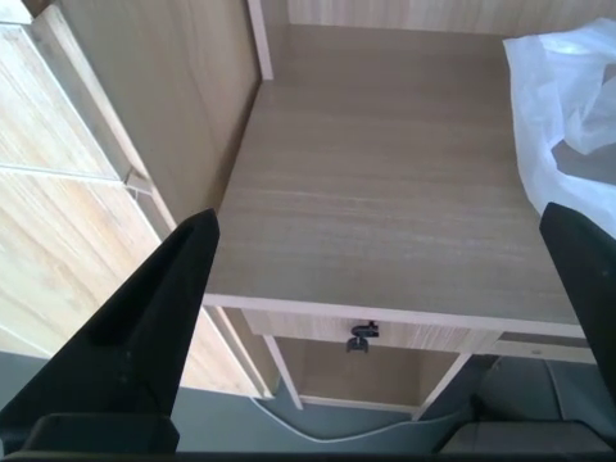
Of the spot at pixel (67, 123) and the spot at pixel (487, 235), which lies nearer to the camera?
The spot at pixel (67, 123).

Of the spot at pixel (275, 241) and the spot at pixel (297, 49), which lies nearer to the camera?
The spot at pixel (275, 241).

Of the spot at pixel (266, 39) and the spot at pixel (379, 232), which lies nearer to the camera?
The spot at pixel (379, 232).

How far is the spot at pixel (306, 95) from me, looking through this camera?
Approx. 22.4 inches.

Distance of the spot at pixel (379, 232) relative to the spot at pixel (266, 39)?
Approx. 11.5 inches.

